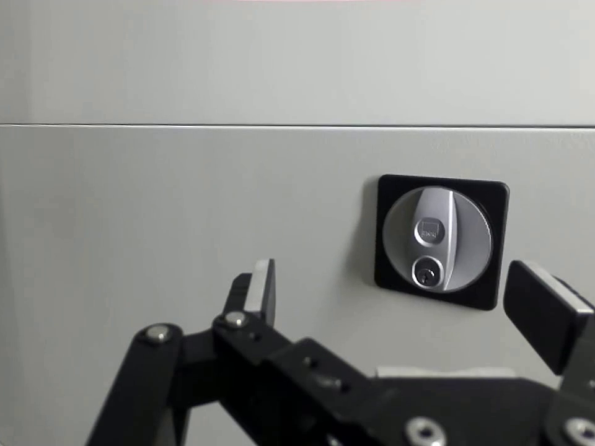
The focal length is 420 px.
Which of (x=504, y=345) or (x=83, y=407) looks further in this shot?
(x=83, y=407)

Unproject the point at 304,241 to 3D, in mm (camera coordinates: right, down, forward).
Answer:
(6, 15, 357)

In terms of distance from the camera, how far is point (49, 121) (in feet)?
2.259

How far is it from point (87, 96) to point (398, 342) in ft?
1.829

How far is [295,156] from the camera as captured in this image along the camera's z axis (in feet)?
1.133

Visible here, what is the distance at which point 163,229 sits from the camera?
455 millimetres

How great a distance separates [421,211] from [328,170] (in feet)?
0.267

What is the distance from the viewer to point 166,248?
1.504 feet

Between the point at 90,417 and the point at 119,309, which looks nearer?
the point at 119,309

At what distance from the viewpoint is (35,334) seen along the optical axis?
685 millimetres

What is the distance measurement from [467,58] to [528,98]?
0.189 ft

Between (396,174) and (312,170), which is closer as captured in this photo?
(396,174)

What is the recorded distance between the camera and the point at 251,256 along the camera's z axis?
39.3cm

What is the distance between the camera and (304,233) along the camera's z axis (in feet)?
1.165

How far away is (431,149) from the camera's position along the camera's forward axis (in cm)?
28.7

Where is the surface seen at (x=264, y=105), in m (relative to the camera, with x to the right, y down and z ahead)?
(-0.034, -0.124, 0.449)

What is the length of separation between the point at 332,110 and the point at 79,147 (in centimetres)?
31.9
